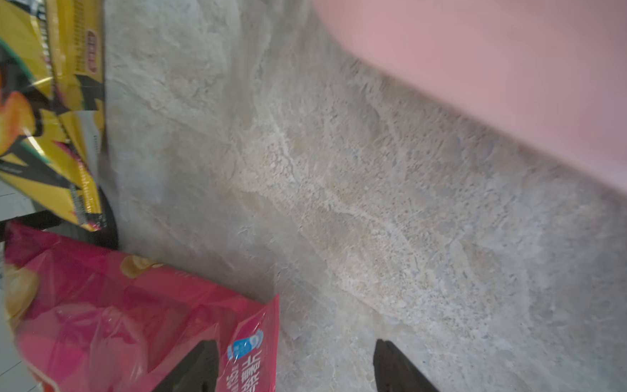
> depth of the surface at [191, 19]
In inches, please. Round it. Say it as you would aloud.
five inches
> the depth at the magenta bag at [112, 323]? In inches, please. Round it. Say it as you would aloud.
six inches
